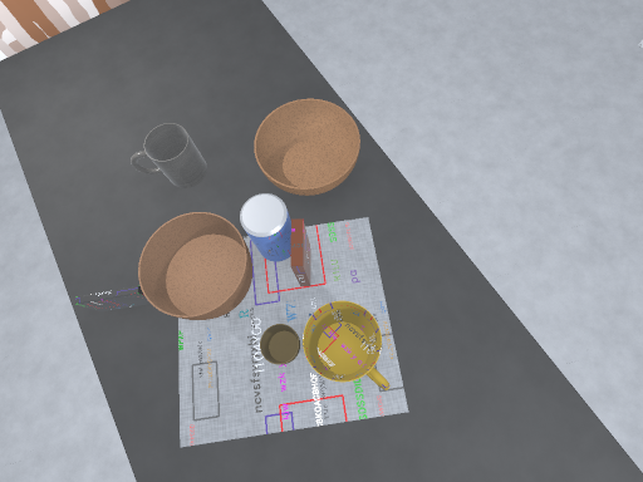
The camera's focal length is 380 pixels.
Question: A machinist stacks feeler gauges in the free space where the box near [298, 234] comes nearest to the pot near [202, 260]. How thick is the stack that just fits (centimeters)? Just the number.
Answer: 7.0

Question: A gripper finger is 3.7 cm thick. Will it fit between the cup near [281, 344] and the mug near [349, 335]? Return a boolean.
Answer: false

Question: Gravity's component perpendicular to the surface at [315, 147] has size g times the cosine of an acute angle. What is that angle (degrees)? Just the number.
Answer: 1

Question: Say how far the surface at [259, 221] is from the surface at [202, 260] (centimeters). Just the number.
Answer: 16.9

